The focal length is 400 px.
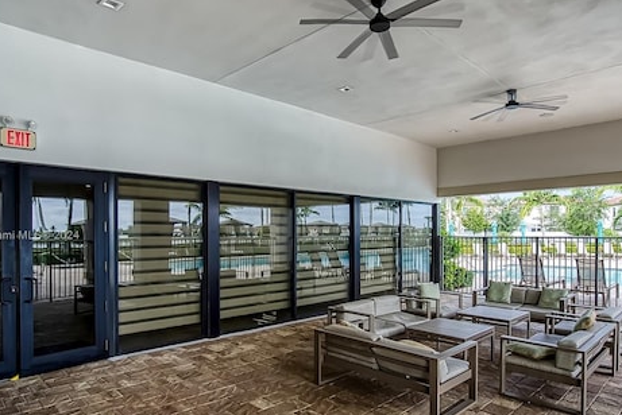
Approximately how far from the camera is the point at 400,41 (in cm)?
459

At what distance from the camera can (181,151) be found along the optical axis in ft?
18.7

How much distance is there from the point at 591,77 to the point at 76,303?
7.37 m

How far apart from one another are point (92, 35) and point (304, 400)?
445cm

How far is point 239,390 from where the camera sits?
3.95 m

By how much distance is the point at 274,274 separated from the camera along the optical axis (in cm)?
690

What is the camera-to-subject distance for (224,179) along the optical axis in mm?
6129

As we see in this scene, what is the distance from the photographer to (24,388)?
4.15 metres

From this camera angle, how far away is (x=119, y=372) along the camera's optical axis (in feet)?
14.9

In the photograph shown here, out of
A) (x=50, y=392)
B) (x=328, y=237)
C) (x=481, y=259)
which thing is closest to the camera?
(x=50, y=392)

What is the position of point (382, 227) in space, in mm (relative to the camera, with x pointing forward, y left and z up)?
(8813, -1609, -450)

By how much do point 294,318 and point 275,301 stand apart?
0.47 meters

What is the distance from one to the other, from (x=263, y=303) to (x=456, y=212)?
53.8 feet

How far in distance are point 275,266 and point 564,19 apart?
17.0 feet

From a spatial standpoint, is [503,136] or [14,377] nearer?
[14,377]

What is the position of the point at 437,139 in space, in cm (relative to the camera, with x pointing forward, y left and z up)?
(934, -299, 158)

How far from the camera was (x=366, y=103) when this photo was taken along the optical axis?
6.80 metres

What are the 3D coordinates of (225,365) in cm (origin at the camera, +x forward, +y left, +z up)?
(469, 100, -188)

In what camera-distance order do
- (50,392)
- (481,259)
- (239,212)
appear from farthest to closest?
(481,259) → (239,212) → (50,392)

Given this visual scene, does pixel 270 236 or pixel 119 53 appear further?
pixel 270 236

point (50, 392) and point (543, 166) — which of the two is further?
point (543, 166)

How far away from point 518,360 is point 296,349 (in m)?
2.80

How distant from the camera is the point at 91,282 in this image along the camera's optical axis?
503 centimetres
